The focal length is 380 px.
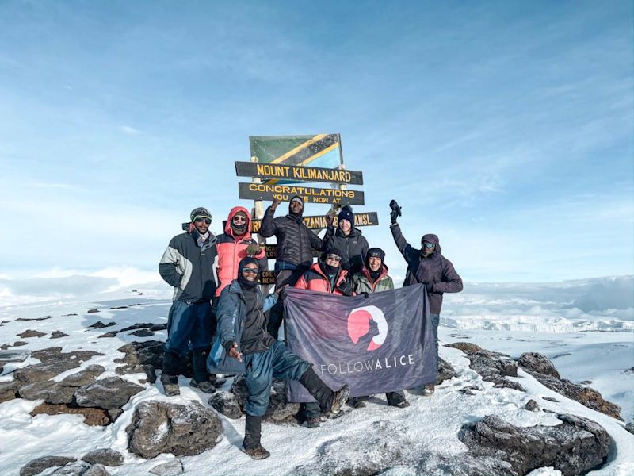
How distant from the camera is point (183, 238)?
6.81 meters

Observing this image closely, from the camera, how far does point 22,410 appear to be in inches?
243

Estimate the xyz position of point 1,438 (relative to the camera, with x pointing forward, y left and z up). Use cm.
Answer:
(546, 450, -286)

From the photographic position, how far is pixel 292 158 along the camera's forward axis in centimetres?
1064

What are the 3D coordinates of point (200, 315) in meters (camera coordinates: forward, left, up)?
(6.62, 2.01, -1.34)

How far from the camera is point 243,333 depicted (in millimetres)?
5133

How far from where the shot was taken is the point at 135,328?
427 inches

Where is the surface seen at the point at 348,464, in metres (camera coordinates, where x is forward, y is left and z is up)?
(4.63, -0.38, -2.74)

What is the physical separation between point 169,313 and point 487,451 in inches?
208

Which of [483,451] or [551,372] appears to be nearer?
[483,451]

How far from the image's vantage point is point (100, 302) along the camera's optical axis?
60.1ft

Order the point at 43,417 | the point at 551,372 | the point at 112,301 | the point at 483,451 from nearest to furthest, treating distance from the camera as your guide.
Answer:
1. the point at 483,451
2. the point at 43,417
3. the point at 551,372
4. the point at 112,301

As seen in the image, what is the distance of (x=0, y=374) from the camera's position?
740 centimetres

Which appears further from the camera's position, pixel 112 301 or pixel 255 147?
pixel 112 301

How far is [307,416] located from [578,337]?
99.8ft

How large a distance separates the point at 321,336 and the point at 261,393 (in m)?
1.55

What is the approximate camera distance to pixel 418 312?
680 centimetres

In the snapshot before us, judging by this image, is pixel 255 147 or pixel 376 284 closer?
pixel 376 284

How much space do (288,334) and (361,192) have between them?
20.1ft

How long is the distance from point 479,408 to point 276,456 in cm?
325

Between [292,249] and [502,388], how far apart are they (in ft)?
15.3

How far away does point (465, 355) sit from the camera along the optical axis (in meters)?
8.91

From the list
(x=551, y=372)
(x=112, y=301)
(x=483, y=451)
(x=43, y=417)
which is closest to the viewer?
(x=483, y=451)
